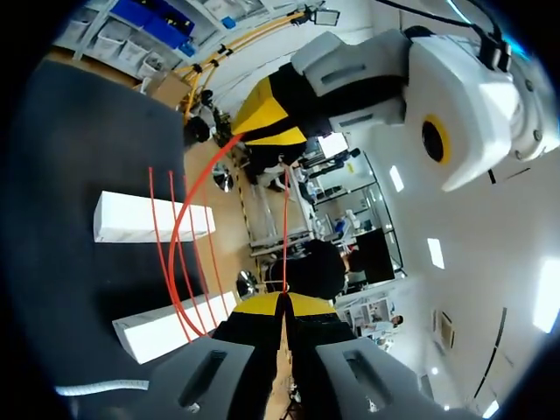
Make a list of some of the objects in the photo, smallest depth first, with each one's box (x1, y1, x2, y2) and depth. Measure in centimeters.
1. cardboard box: [146, 72, 192, 109]; 91.9 cm
2. black monitor: [356, 228, 395, 284]; 184.3 cm

